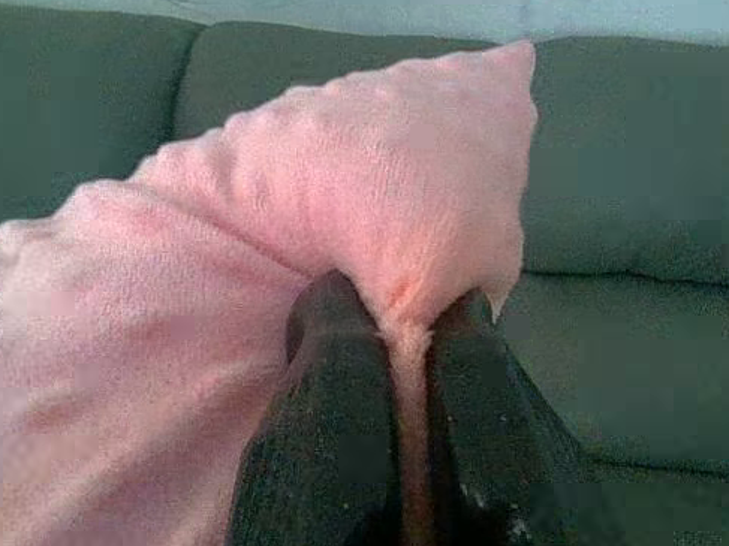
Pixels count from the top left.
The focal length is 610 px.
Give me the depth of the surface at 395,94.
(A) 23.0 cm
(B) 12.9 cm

(B) 12.9 cm

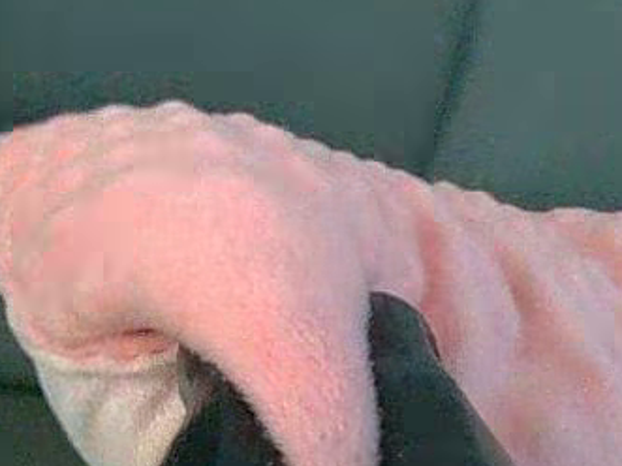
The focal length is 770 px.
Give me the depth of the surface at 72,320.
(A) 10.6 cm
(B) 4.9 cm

(A) 10.6 cm

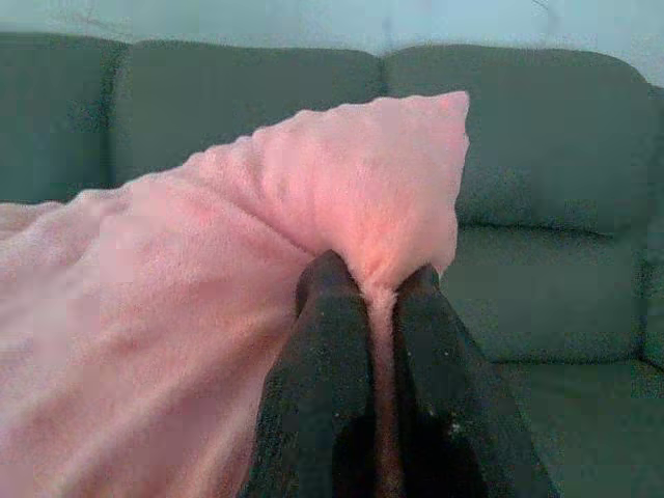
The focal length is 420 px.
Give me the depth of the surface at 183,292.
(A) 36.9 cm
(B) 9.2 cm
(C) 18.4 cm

(B) 9.2 cm

